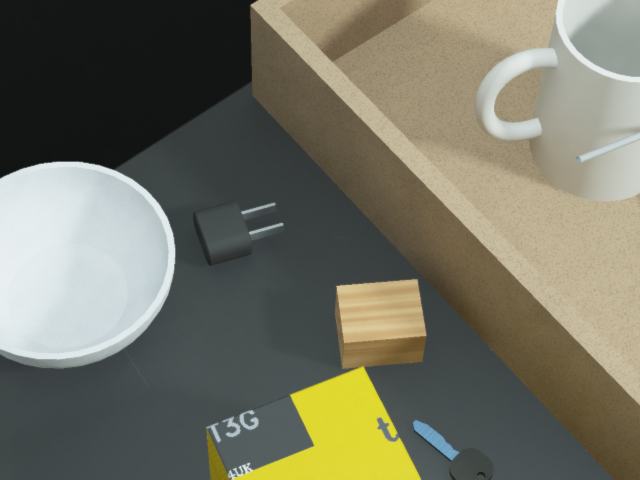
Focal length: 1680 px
Going straight from the key at [461, 460] to the mug at [578, 99] covers 18.1 centimetres.
The estimated distance from the bowl at [78, 263] to the point at [477, 287] is 20.0 centimetres.
Measured from the camera, the key at [461, 460] is 78.8 centimetres away.
The scene depth at the block at [380, 323] is 79.9 centimetres.
The bowl at [78, 263] sits 83.9 centimetres from the camera.
The point at [375, 84] and the block at [380, 323] are 16.1 centimetres apart.
distance from the point at [407, 470] to the point at [594, 169] is roughly 21.3 centimetres
